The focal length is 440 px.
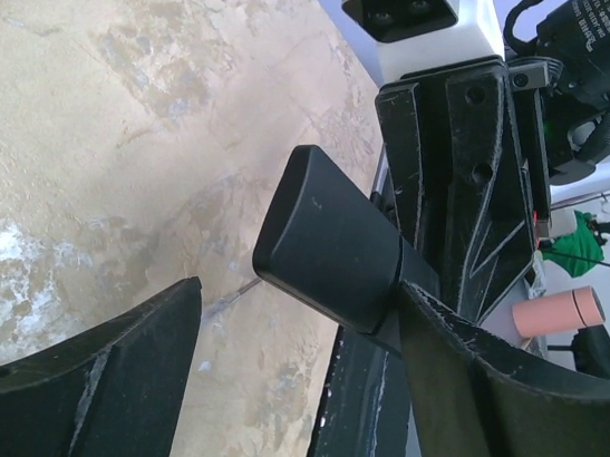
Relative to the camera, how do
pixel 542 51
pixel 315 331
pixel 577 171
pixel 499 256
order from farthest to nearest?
pixel 315 331 > pixel 577 171 > pixel 542 51 > pixel 499 256

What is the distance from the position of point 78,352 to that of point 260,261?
44 millimetres

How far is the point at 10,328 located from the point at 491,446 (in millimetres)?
219

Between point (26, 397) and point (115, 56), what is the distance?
29.9 cm

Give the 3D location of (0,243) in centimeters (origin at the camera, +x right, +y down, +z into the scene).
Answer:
(-14.9, 0.7, 21.6)

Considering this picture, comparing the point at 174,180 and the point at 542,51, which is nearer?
the point at 542,51

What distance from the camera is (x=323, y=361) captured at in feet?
1.200

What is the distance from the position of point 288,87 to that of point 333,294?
1.254 feet

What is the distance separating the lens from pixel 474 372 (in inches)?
3.02

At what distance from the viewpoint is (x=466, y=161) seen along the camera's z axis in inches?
7.29

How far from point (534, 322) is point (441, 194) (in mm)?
657

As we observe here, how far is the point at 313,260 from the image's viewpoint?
0.119 metres

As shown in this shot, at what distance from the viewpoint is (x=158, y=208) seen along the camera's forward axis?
29.2 cm

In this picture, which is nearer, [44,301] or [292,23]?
[44,301]

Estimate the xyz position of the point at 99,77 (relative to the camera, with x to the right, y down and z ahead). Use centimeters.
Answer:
(-13.6, -10.1, 29.1)

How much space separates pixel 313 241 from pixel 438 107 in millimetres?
119

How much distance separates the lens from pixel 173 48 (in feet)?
1.158

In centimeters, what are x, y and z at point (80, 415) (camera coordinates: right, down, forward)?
(-3.8, 3.2, 7.6)

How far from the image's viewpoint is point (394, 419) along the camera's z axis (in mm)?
397

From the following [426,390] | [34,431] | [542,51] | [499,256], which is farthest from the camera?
[542,51]

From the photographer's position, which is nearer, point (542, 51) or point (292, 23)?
point (542, 51)

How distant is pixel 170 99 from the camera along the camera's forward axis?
1.090ft

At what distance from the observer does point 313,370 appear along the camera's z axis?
354 millimetres
